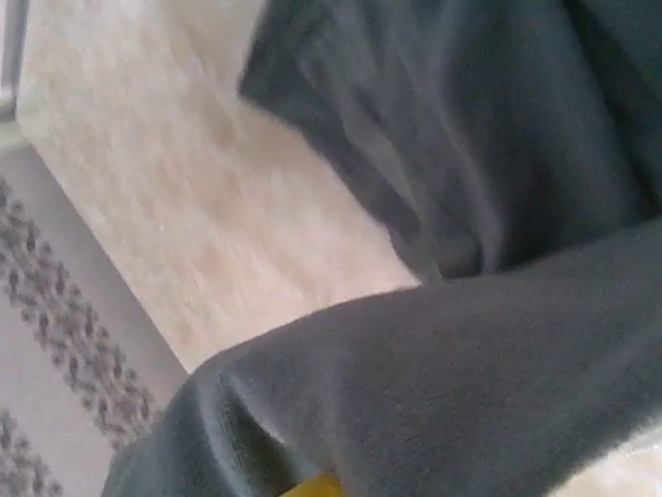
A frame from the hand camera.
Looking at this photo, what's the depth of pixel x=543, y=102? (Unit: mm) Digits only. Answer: 224
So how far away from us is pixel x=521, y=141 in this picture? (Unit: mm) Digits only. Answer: 233
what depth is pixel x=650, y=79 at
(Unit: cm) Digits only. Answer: 20.1
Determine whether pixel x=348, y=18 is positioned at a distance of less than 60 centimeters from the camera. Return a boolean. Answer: True
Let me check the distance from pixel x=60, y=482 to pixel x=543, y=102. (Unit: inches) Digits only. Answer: 25.8
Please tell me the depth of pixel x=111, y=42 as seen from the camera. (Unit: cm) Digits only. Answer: 46.3
